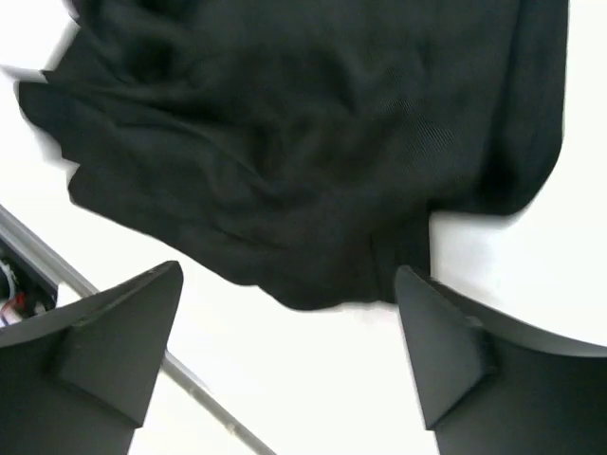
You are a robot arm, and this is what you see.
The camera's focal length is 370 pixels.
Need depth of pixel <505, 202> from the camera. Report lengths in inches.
7.6 in
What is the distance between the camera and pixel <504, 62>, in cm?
17.4 cm
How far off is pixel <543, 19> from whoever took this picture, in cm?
17.0 cm
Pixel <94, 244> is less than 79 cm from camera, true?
yes
